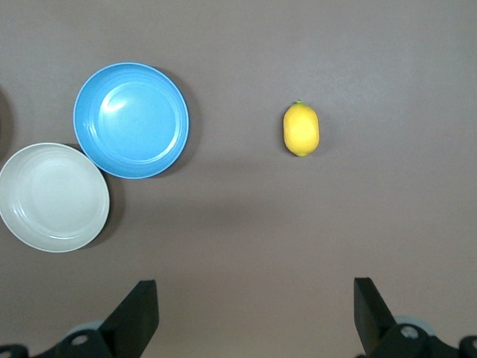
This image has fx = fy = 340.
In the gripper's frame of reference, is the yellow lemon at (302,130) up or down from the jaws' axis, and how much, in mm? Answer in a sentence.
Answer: The TCP, moving up or down in the end effector's frame to center on the yellow lemon at (302,130), needs to go 66 millimeters up.
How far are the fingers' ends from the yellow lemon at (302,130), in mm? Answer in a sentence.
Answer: The Euclidean distance from the gripper fingertips to the yellow lemon at (302,130) is 386 millimeters.
